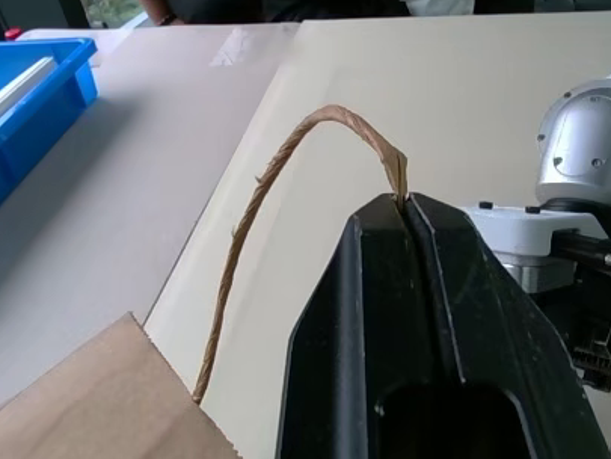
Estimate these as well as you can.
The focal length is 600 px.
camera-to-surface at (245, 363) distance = 34.2cm
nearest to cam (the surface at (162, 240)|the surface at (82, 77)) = the surface at (162, 240)
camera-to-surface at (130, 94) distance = 63.5cm
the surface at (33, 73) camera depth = 58.1cm
